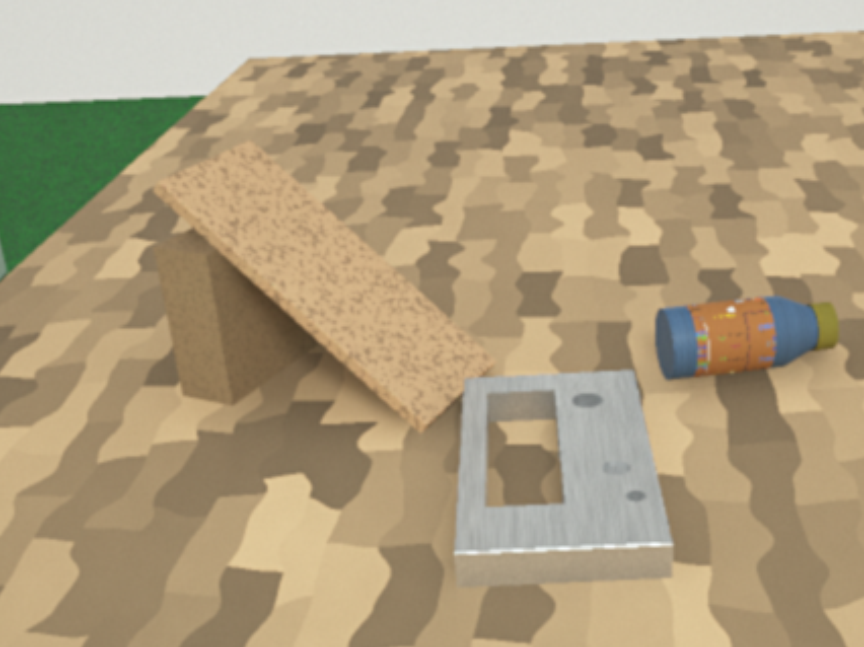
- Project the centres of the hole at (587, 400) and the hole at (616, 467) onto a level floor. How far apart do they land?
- ~79 mm
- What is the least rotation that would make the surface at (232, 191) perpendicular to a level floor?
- ~52 degrees
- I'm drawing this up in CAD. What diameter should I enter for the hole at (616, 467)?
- ~15 mm
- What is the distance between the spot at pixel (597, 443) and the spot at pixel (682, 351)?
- ~112 mm
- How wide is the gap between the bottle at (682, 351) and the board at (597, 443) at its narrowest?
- ~26 mm
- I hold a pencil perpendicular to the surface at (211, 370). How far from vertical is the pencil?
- ~90 degrees
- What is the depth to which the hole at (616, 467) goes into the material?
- ~3 mm
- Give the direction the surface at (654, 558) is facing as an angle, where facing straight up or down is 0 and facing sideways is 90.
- ~90 degrees
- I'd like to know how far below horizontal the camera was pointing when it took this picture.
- ~23 degrees
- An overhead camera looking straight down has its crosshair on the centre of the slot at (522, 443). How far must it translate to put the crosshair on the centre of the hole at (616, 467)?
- ~57 mm
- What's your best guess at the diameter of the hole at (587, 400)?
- ~18 mm
